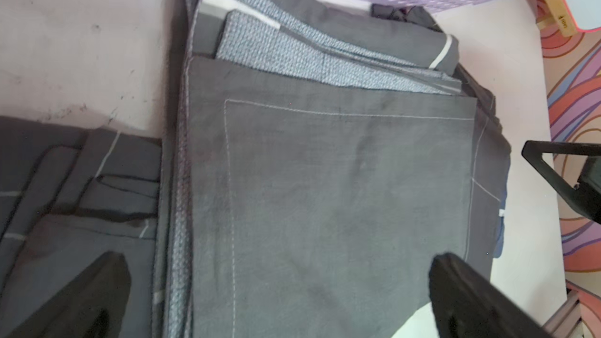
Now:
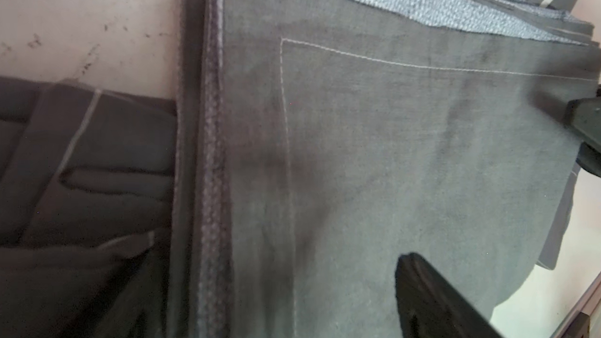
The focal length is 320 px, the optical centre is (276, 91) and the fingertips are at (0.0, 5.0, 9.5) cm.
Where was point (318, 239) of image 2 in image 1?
[251, 224]
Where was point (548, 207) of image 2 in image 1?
[453, 219]
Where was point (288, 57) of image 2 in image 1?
[230, 110]
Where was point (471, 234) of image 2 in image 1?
[382, 236]
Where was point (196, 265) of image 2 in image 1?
[172, 238]
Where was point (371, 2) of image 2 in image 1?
[290, 73]
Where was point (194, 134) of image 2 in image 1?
[172, 157]
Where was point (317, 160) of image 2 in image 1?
[251, 174]
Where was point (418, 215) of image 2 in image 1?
[336, 219]
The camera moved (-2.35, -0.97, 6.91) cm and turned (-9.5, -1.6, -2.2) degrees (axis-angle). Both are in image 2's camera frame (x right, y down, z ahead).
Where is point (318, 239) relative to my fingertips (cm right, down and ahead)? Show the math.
In image 1: (251, 224)
Lens distortion: small
Without the rotation = (251, 224) rotated by (9.5, 1.6, 2.2) degrees = (257, 164)
Disparity in y = 164 - 239 = -75 px
Pixels from centre = 164 - 91 = 73 px
Depth = (focal length · move down - pixels from centre · move ahead) / disparity = (320 · (-0.97) - 73 · 6.91) / (-75) = (-310.4 - 504.43) / (-75) = -814.83 / (-75) = 10.9 cm
Right of the camera ≈ 1.4 cm
Down from the camera ≈ 4.7 cm
Offset = (right, down, depth) - fingertips = (1.4, 4.7, 10.9) - (0.0, 5.0, 9.5) = (1.4, -0.3, 1.4) cm
Would closing now pinch that exact spot? maybe
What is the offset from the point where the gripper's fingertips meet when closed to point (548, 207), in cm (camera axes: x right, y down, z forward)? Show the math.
In image 1: (453, 219)
Lens distortion: small
Without the rotation = (453, 219) rotated by (9.5, 1.6, 2.2) degrees = (451, 169)
Disparity in x = 451 - 548 = -97 px
Pixels from centre = 451 - 276 = 175 px
Depth = (focal length · move right - pixels from centre · move ahead) / disparity = (320 · (-2.35) - 175 · 6.91) / (-97) = (-752 - 1209.25) / (-97) = -1961.25 / (-97) = 20.2 cm
Right of the camera ≈ 17.3 cm
Down from the camera ≈ 6.9 cm
Offset = (right, down, depth) - fingertips = (17.3, 6.9, 20.2) - (0.0, 5.0, 9.5) = (17.3, 1.9, 10.7) cm
Would closing now pinch that exact spot? no
